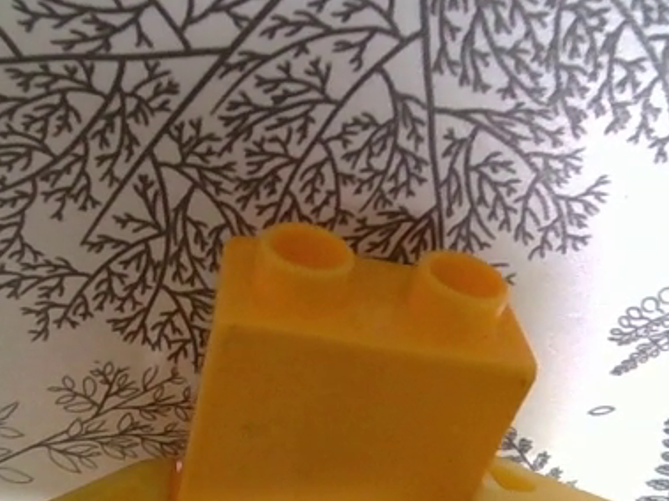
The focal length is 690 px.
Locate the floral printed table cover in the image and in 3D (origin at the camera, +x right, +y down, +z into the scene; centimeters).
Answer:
[80,78], at (-2.4, -1.6, 6.3)

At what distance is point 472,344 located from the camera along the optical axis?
66 millimetres

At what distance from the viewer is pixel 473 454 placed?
7.1 cm

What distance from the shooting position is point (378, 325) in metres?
0.066

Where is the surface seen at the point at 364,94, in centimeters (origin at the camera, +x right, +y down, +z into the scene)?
(0.3, -1.5, 6.7)

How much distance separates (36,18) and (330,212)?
1.34 inches

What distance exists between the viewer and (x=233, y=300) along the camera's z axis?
0.065 meters

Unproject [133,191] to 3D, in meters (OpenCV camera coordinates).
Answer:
(-0.021, -0.006, 0.070)

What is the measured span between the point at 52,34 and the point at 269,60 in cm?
2.0

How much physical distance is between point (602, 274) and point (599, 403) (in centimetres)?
2.1

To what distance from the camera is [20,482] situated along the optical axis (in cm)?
9.2

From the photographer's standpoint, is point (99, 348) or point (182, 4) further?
point (99, 348)

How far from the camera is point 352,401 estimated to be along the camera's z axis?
6.7 centimetres

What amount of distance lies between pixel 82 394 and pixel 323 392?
3.6cm

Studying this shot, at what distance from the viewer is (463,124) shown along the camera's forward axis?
0.069 metres

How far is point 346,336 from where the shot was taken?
64 millimetres
